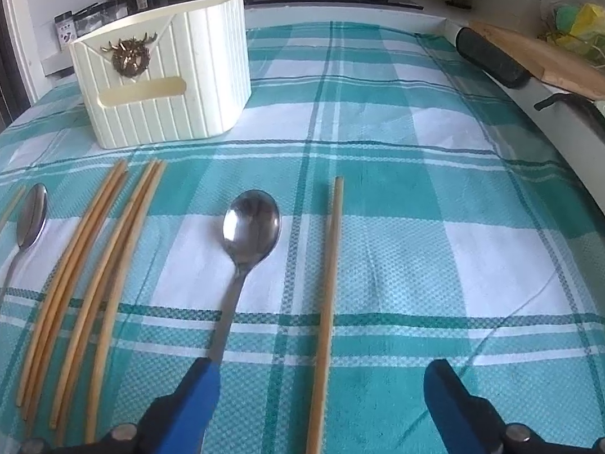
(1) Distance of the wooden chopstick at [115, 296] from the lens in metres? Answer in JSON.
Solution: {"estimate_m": 0.176}
